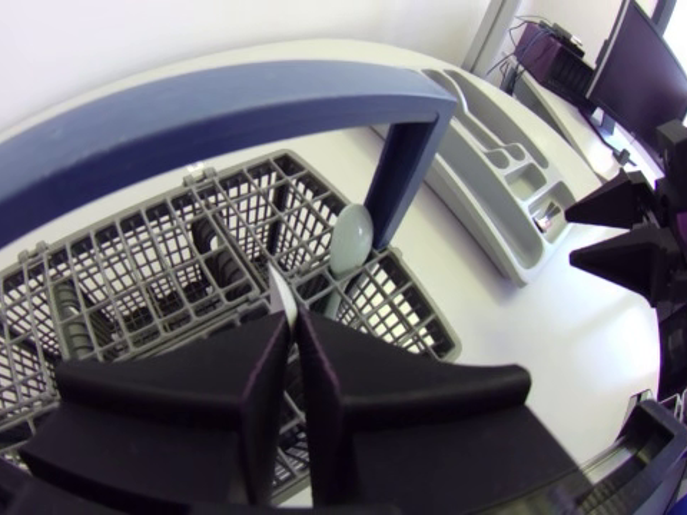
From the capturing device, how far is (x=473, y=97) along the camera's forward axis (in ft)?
1.718

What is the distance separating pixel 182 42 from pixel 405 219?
464mm

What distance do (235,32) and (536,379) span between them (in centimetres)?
69.2

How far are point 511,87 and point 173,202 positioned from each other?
141.7cm

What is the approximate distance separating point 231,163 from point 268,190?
188mm

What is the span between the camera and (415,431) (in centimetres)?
4.0

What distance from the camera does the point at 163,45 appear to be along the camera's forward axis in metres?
0.386

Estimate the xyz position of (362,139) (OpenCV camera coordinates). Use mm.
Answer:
(28, -153, 403)

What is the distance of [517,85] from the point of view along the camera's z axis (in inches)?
41.69

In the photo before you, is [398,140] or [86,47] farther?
[86,47]

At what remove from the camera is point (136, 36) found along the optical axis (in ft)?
1.110

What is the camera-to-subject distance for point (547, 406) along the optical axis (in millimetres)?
269

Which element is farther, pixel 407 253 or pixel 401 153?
pixel 407 253

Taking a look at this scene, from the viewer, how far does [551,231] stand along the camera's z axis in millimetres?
401

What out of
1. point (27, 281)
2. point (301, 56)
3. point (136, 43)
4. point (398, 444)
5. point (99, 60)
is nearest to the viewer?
point (398, 444)

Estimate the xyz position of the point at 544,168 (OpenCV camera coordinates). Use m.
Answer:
(0.351, -0.142, 0.464)

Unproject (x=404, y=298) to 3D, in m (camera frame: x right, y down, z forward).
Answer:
(0.030, 0.020, 0.157)

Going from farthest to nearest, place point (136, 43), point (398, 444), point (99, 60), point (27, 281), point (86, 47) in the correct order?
point (136, 43)
point (99, 60)
point (86, 47)
point (27, 281)
point (398, 444)

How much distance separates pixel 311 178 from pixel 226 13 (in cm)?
48.3

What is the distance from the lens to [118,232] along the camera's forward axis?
12.9 cm

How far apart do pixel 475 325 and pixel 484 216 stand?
11.2 centimetres

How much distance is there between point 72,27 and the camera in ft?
0.802

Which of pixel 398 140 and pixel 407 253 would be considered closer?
pixel 398 140
